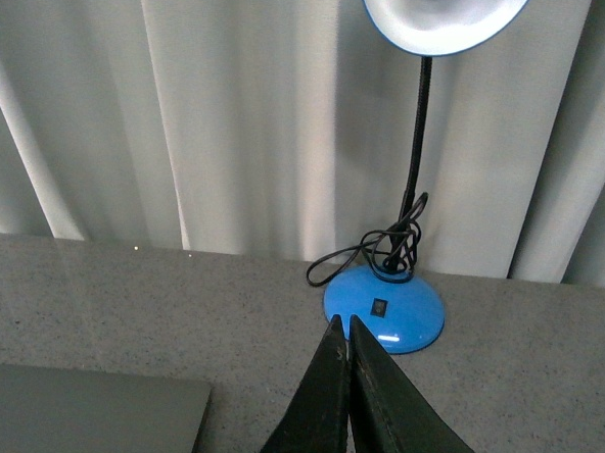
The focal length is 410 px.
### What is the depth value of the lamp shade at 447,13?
28.6 cm.

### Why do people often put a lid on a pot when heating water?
A lid traps heat, so the water boils sooner.

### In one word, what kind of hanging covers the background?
Curtain

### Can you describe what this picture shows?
A black gripper points toward a blue-based lamp with a cord wrapped around its black neck, on a grey surface in front of pale curtains, with a flat dark grey object at the lower left.

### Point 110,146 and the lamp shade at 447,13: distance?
43.5 cm.

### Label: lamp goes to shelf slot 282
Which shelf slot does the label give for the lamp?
Slot 282

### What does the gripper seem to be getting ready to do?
Reach toward a lamp

